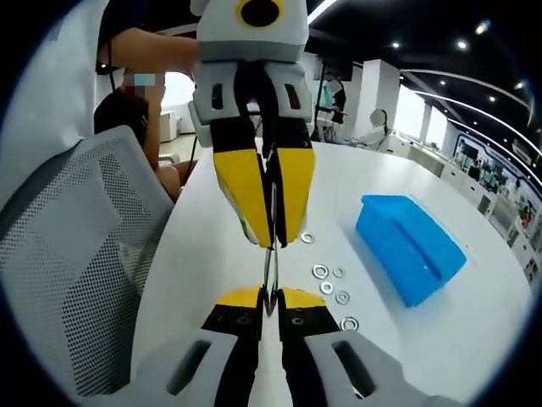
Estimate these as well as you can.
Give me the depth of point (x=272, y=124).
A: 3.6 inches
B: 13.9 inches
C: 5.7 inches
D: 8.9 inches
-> A: 3.6 inches
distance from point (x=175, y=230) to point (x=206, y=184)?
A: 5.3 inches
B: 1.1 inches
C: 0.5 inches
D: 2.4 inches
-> A: 5.3 inches
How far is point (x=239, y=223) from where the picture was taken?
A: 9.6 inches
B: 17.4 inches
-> A: 9.6 inches
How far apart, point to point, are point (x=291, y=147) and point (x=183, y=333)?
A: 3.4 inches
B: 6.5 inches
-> B: 6.5 inches
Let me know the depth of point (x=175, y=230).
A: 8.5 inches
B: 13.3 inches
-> A: 8.5 inches
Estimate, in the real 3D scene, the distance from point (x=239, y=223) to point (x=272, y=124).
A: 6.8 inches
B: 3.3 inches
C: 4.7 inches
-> A: 6.8 inches
